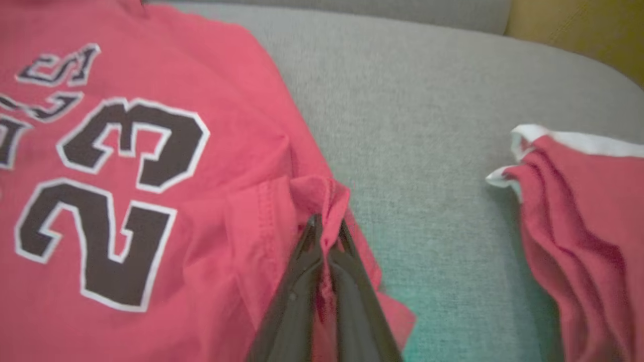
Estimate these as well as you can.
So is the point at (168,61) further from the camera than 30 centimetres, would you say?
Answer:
no
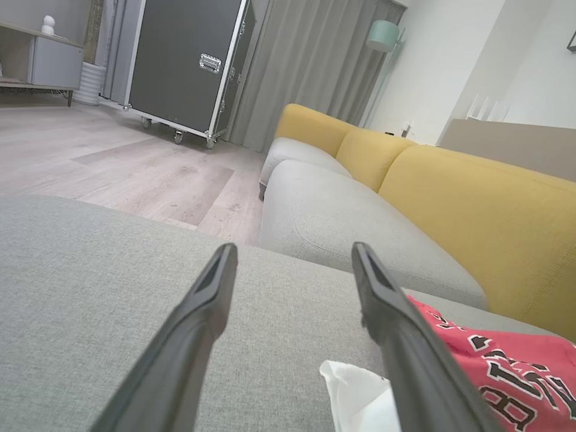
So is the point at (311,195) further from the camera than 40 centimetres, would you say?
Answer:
yes
